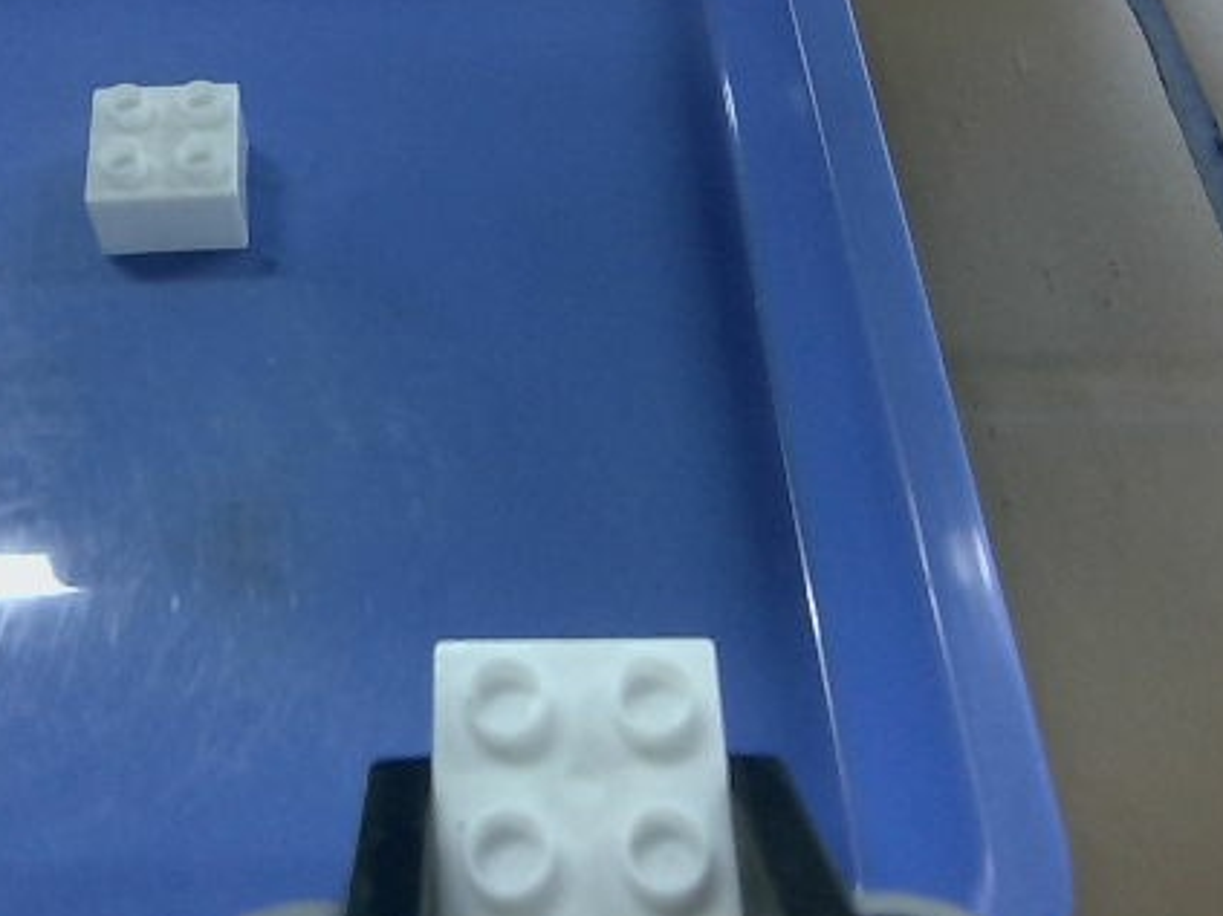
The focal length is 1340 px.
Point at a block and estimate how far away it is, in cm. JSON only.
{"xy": [582, 833], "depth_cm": 13.7}
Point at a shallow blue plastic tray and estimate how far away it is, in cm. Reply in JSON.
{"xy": [13, 576], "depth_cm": 25.5}
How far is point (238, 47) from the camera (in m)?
0.334
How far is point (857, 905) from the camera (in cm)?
11.8
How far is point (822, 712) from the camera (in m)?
0.247
